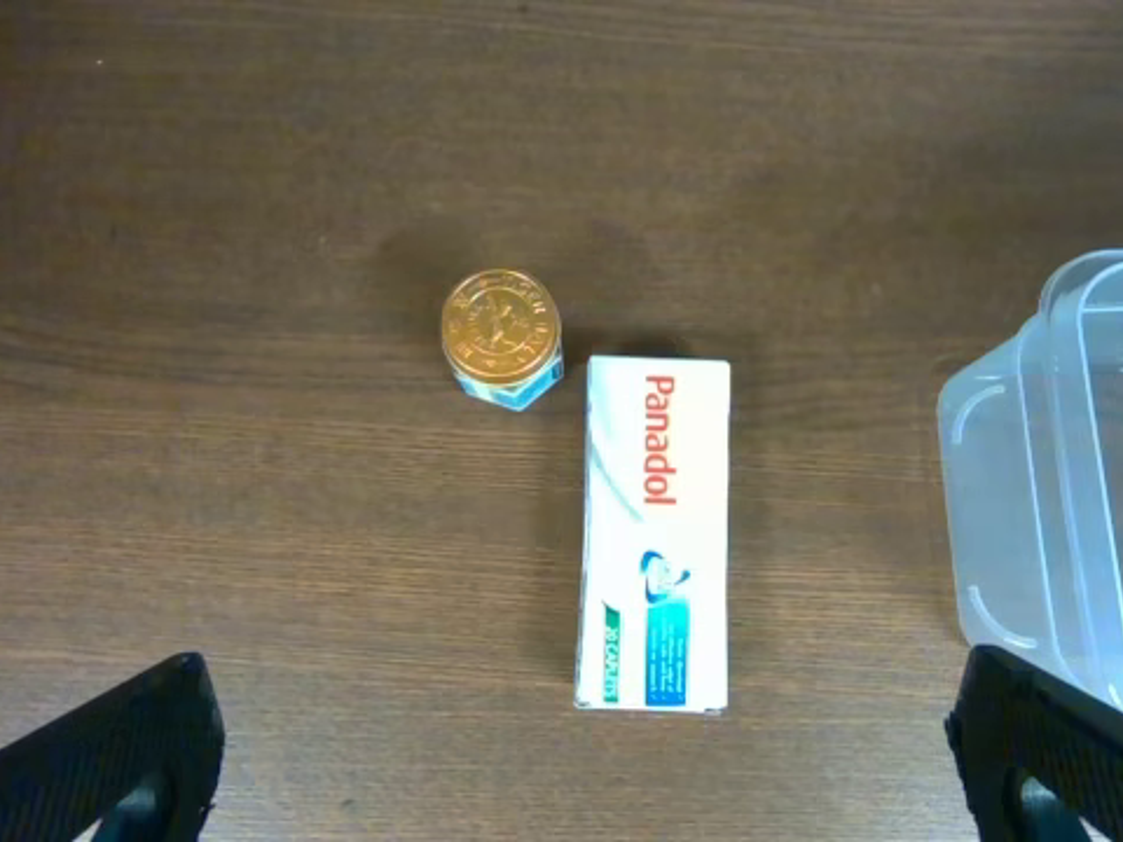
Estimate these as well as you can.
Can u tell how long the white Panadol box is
around 0.120 meters
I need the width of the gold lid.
around 0.039 meters
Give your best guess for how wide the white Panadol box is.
around 0.048 meters
